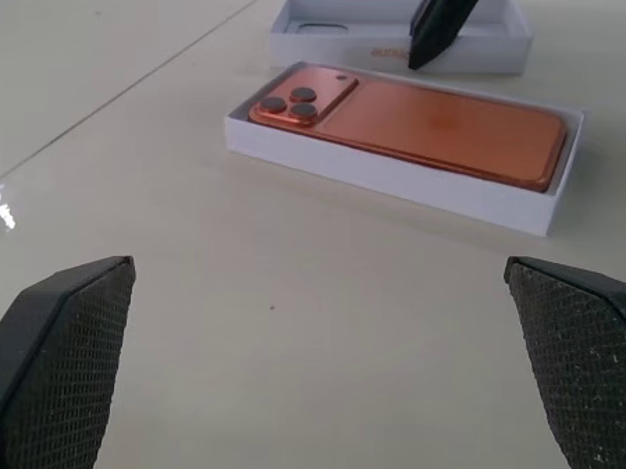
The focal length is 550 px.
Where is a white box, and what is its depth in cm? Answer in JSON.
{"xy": [518, 209], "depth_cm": 24.2}
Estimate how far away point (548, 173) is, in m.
0.25
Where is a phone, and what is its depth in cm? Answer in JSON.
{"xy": [497, 141], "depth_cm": 26.9}
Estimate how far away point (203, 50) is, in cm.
43.3
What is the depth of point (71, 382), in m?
0.07
